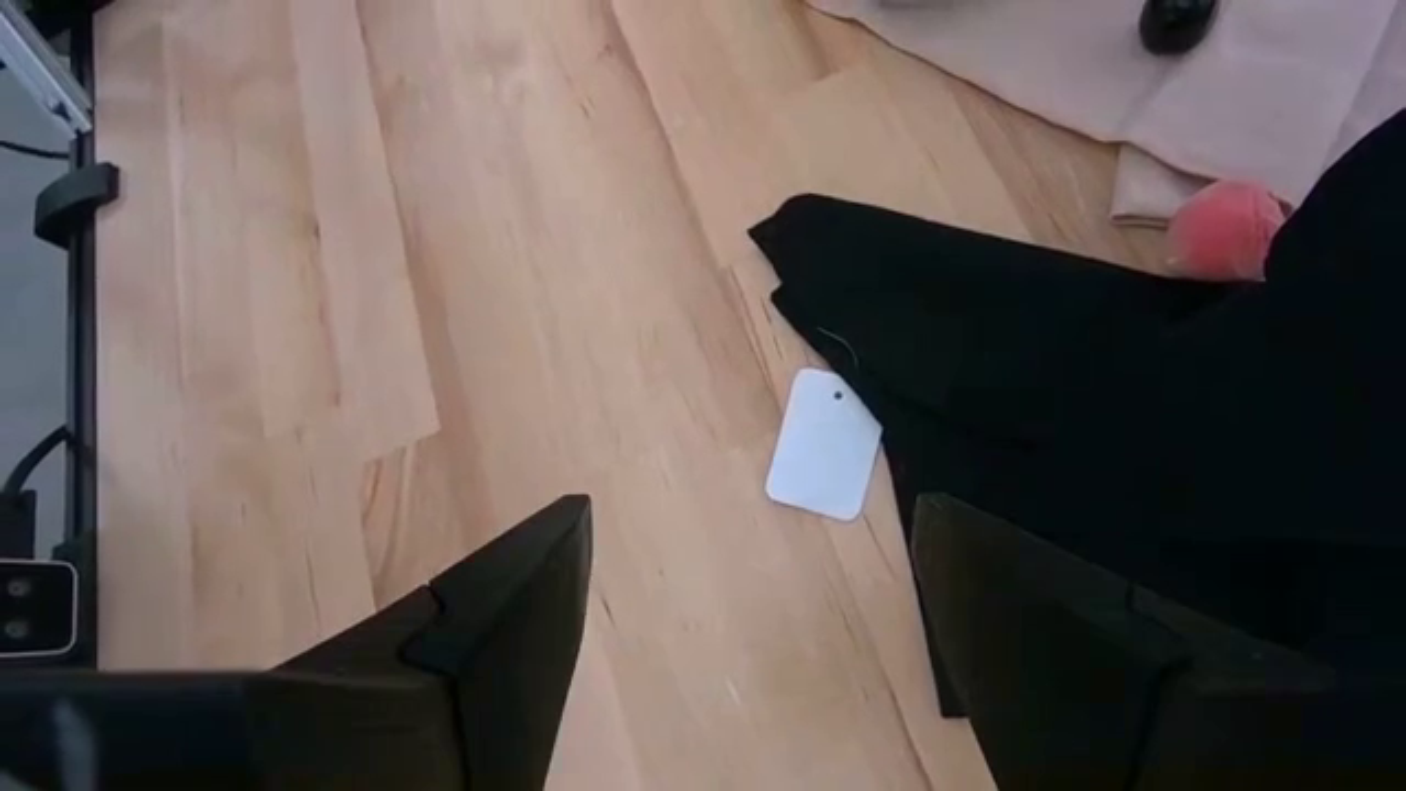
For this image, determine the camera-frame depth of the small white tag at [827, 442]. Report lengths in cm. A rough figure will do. Its depth is about 26 centimeters.
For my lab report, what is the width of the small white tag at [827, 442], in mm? The small white tag at [827, 442]: about 36 millimeters.
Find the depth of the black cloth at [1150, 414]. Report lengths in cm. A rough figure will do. I'd estimate 23 centimeters.
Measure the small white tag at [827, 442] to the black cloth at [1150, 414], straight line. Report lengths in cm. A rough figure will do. It's about 11 centimeters.
